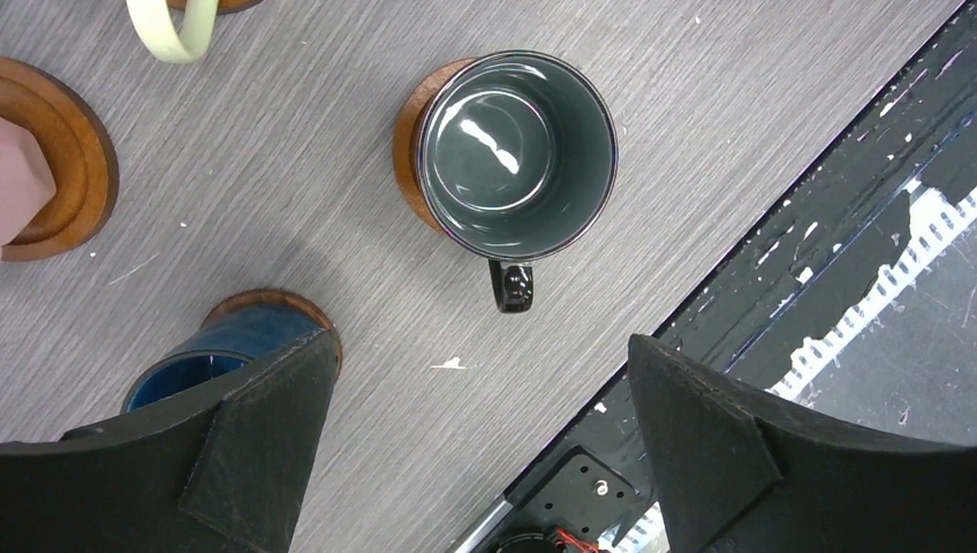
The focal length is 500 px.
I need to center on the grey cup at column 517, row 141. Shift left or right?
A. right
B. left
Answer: A. right
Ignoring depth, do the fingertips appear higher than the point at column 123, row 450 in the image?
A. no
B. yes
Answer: B. yes
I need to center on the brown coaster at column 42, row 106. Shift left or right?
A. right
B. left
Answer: B. left
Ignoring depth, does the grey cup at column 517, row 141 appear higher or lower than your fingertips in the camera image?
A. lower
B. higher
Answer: B. higher
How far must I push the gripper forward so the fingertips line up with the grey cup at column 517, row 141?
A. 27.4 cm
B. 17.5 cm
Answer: B. 17.5 cm
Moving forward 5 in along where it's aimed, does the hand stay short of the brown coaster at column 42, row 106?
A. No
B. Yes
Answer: B. Yes
